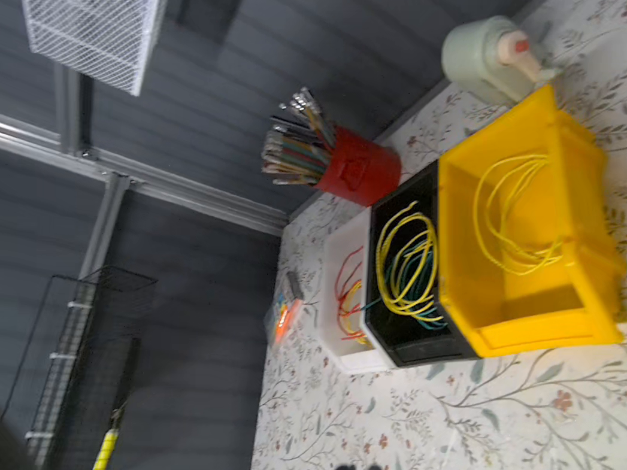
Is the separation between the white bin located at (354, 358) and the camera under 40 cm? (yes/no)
No
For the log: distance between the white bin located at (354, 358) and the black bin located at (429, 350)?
I get 13.9 cm.
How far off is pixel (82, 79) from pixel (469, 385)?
Close to 71.4 cm.
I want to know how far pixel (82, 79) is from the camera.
70.7 cm or so.
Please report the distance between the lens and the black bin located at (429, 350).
I'd estimate 39.2 cm.
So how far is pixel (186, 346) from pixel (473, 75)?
My estimate is 75.6 cm.
